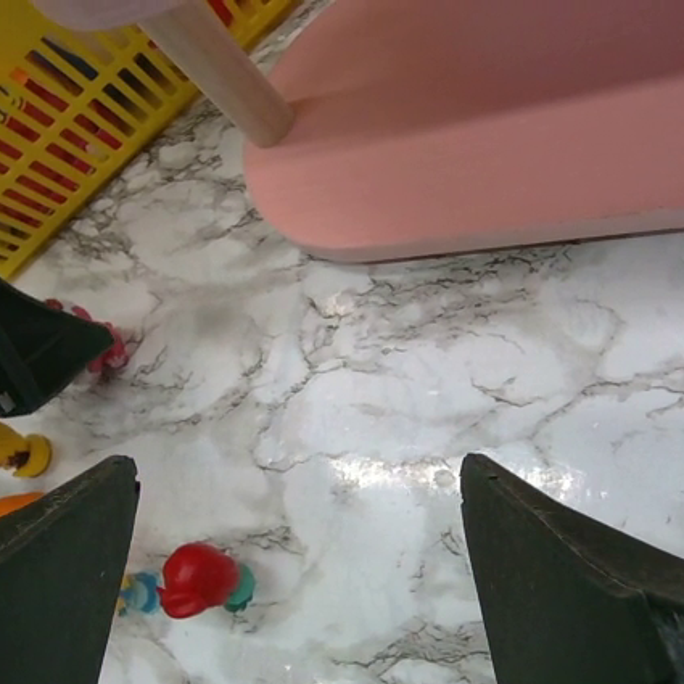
If the camera were pointing due south, would the marble near (647,377) be west or east of the strawberry figurine near (205,580)?

West.

If fog creeps into the image from the bottom edge, which of the marble near (647,377) or the strawberry figurine near (205,580) is swallowed first?

The strawberry figurine.

Suppose the arm on whichever side of the frame is closer handles the marble near (647,377). Is that the right-side arm?

Yes.

If the photo is revealed on screen with a downward wipe, which of the strawberry figurine near (205,580) or the marble near (647,377) shows up first?

The marble.

